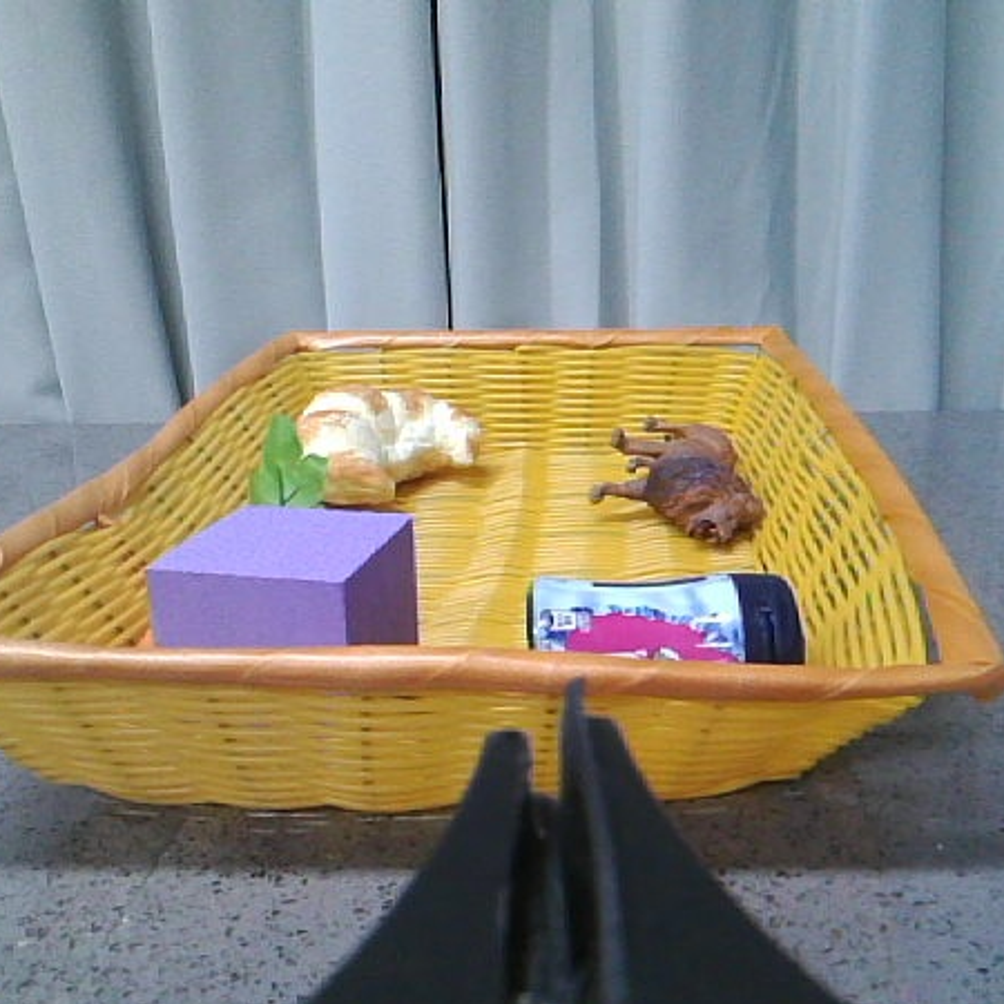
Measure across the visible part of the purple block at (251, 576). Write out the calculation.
Physical span ≈ 8.0 cm
Edges: (148, 576), (416, 576)
Apparent span = 416 − 148 = 268 px
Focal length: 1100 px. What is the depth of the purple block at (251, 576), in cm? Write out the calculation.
Distance from the camera = focal length × physical span / apparent span = 1100 × 8.0 / 268 = 32.8 cm
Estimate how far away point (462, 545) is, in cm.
50.3
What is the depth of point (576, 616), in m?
0.315
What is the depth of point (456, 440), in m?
0.560
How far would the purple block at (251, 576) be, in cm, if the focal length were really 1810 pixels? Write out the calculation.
Distance from the camera = focal length × physical span / apparent span = 1810 × 8.0 / 268 = 54.0 cm
